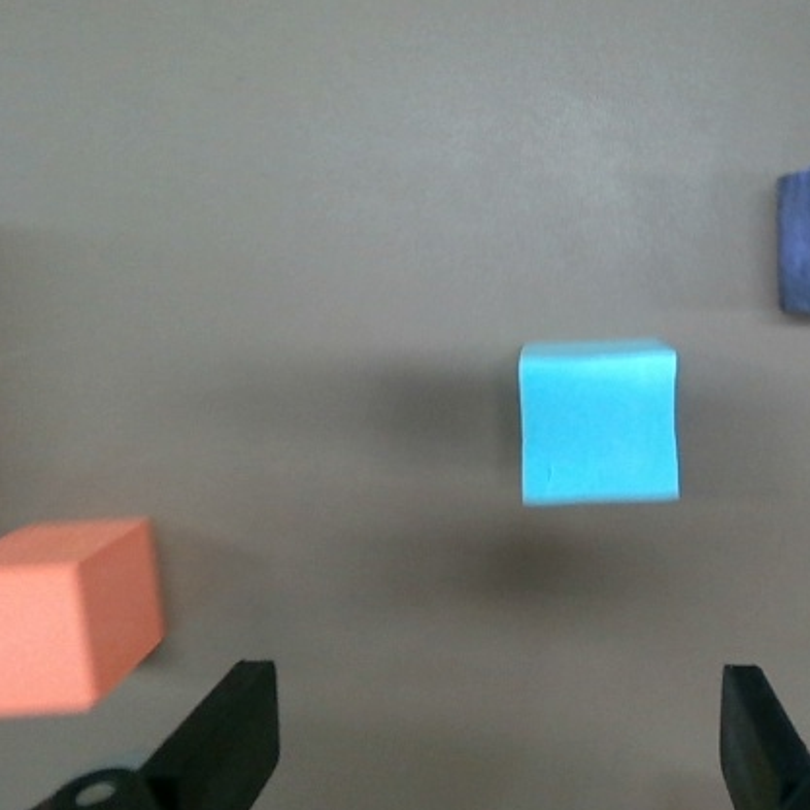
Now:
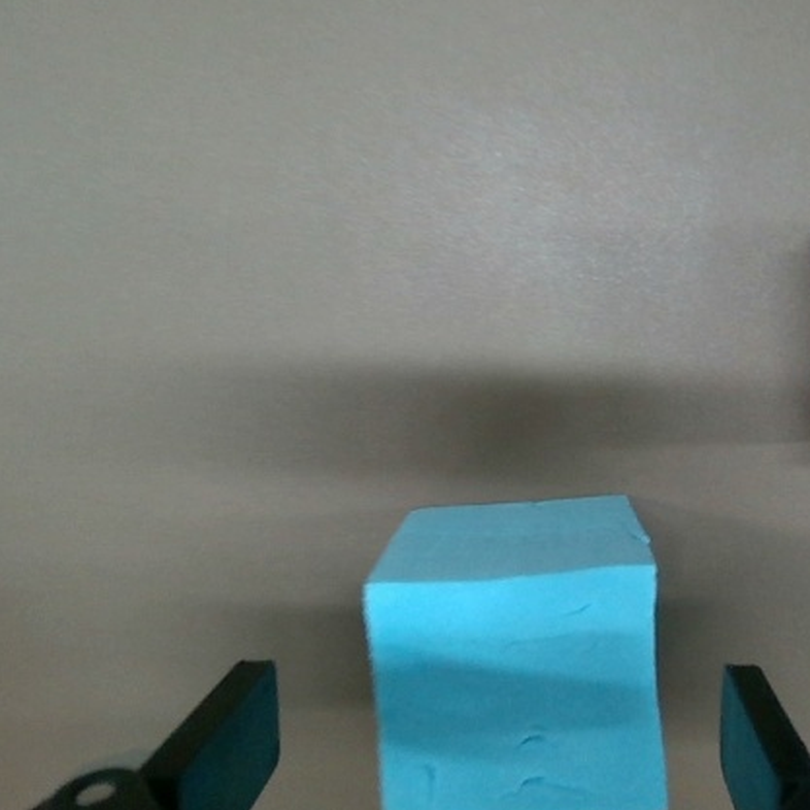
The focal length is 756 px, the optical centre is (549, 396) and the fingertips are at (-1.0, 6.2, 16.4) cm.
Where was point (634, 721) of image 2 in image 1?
[661, 442]
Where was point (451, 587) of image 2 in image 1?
[565, 363]
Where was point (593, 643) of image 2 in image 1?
[641, 398]
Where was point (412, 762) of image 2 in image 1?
[539, 458]
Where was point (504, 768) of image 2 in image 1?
[589, 469]
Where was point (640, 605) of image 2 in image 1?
[666, 376]
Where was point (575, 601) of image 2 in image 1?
[632, 373]
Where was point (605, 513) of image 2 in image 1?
[647, 341]
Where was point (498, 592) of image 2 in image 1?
[590, 366]
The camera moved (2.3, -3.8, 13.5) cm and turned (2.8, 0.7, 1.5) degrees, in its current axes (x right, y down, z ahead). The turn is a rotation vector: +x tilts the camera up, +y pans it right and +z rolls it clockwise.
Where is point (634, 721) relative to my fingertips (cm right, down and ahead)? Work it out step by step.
Match in image 1: (661, 442)
Lens distortion: small
Without the rotation = (661, 442) rotated by (-2.8, -0.7, -1.5) degrees = (654, 476)
Disparity in y = 476 - 721 = -245 px
Pixels from centre = 476 - 396 = 80 px
Depth = (focal length × move down - pixels from centre × move ahead) / disparity = (756 × (-3.8) - 80 × 13.5) / (-245) = (-2872.8 - 1080) / (-245) = -3952.8 / (-245) = 16.1 cm
Right of the camera = (x - centre x) × depth / focal length = (634 - 549) × 16.1 / 756 = 1.8 cm
Down from the camera = (y - centre y) × depth / focal length = (721 - 396) × 16.1 / 756 = 6.9 cm
From the fingertips = (right, down, depth) - fingertips = (1.8, 6.9, 16.1) - (-1.0, 6.2, 16.4) = (2.8, 0.7, -0.3) cm
Would closing now pinch that exact spot? maybe
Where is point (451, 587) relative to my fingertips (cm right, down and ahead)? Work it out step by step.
Match in image 1: (565, 363)
Lens distortion: small
Without the rotation = (565, 363) rotated by (-2.8, -0.7, -1.5) degrees = (555, 400)
Disparity in y = 400 - 587 = -187 px
Pixels from centre = 400 - 396 = 4 px
Depth = (focal length × move down - pixels from centre × move ahead) / disparity = (756 × (-3.8) - 4 × 13.5) / (-187) = (-2872.8 - 54) / (-187) = -2926.8 / (-187) = 15.7 cm
Right of the camera = (x - centre x) × depth / focal length = (451 - 549) × 15.7 / 756 = -2.0 cm
Down from the camera = (y - centre y) × depth / focal length = (587 - 396) × 15.7 / 756 = 4.0 cm
From the fingertips = (right, down, depth) - fingertips = (-2.0, 4.0, 15.7) - (-1.0, 6.2, 16.4) = (-1.0, -2.2, -0.7) cm
Would closing now pinch that exact spot? no
